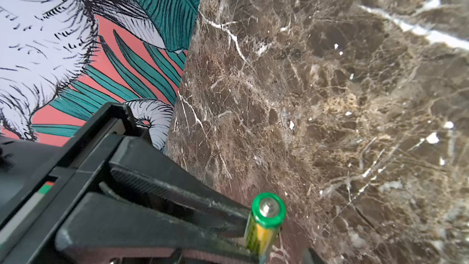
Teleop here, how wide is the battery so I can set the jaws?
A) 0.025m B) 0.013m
B
